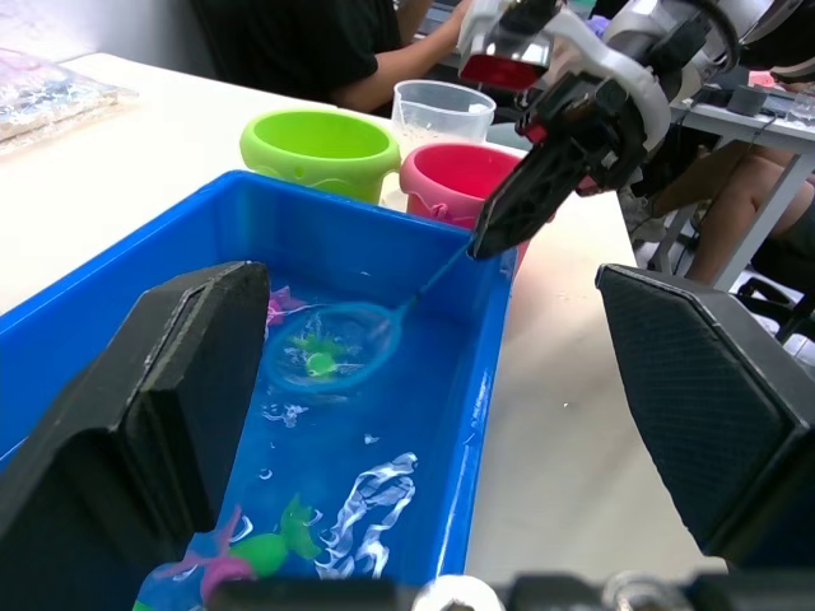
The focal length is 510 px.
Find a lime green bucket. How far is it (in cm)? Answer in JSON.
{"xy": [326, 145], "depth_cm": 40.6}
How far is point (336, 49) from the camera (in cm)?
85.4
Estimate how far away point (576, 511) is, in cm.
23.7
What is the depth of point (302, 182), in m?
0.320
